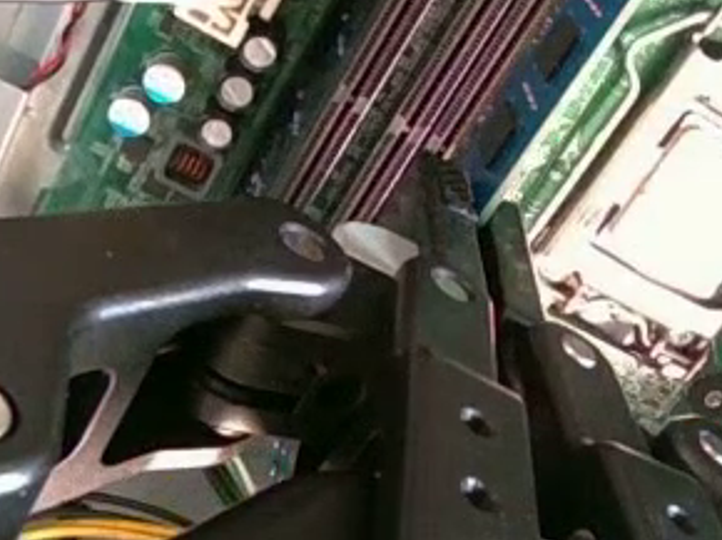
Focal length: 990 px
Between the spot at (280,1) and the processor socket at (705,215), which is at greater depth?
The processor socket at (705,215).
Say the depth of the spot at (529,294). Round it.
Approx. 6in.
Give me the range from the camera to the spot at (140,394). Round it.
Approx. 4in.
